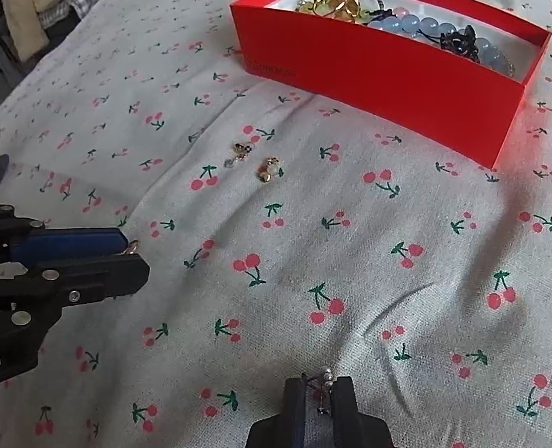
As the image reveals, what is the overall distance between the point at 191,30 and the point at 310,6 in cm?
13.5

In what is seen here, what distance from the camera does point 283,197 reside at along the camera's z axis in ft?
0.577

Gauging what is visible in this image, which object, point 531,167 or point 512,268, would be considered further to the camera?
point 531,167

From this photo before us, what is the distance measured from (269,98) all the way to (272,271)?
123 millimetres

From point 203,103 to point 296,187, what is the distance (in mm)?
101

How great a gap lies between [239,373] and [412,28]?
0.207m

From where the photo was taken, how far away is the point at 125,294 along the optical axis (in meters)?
0.151

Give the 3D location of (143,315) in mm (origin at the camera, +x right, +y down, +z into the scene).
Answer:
(-59, 38, 148)

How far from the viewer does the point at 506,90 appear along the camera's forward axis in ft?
0.421

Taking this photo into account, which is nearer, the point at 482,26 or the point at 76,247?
the point at 76,247

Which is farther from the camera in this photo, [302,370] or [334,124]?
[334,124]

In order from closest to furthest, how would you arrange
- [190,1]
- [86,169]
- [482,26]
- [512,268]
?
1. [512,268]
2. [482,26]
3. [86,169]
4. [190,1]

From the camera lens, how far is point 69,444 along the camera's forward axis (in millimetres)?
120

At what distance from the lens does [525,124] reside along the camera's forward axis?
177 mm

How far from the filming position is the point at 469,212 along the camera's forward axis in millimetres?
150

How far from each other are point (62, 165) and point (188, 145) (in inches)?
4.38

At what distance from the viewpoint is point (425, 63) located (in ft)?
0.494

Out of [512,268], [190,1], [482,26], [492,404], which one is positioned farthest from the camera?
[190,1]

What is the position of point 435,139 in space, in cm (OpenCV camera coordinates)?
(8.4, -4.9, 18.0)

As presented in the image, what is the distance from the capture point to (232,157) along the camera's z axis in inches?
7.82

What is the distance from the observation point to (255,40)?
0.711ft

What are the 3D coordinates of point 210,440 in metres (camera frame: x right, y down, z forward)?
(-0.025, 0.075, 0.109)

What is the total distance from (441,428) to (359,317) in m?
0.051
